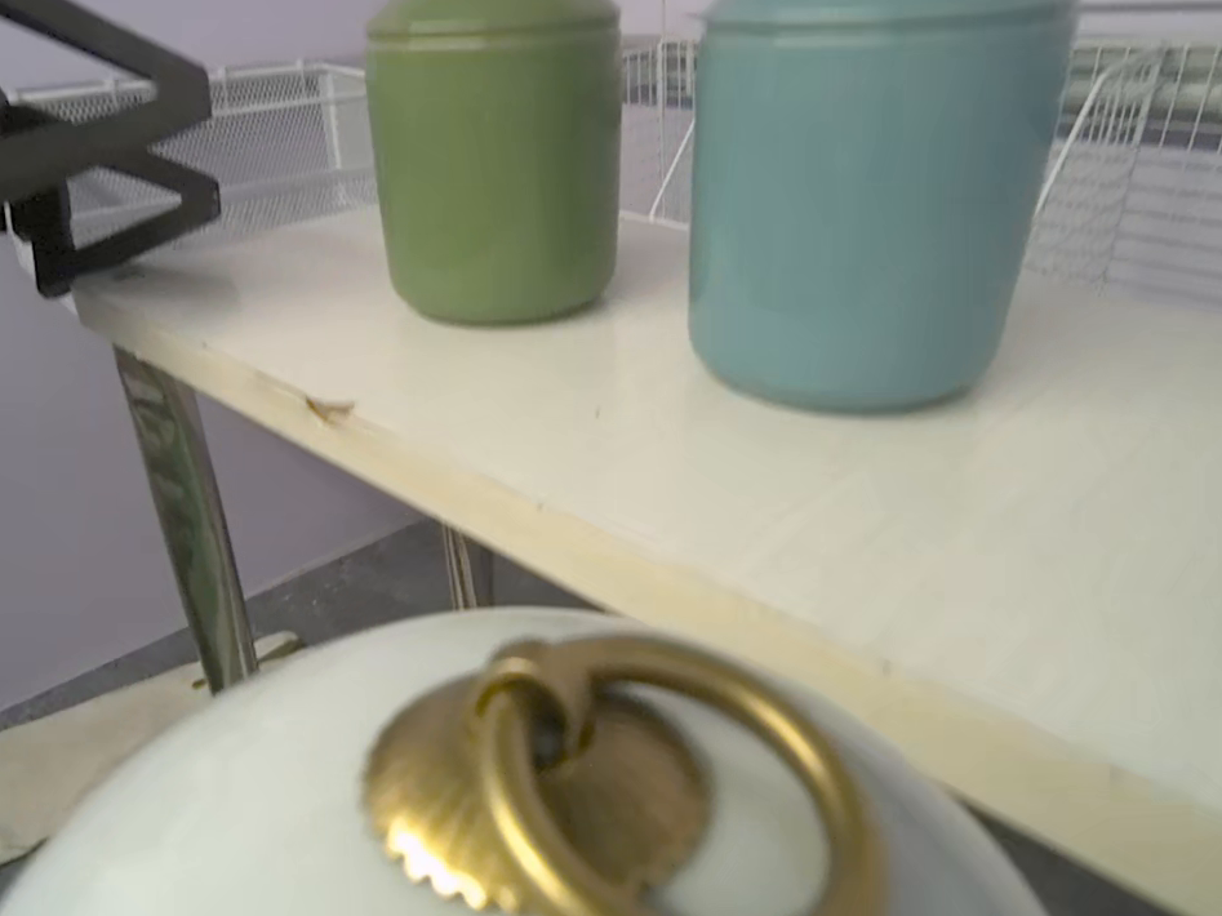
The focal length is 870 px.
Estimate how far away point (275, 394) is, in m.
0.240
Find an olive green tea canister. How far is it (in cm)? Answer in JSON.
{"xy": [494, 45], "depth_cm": 22.4}
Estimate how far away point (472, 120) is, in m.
0.233
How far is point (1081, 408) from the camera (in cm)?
20.0
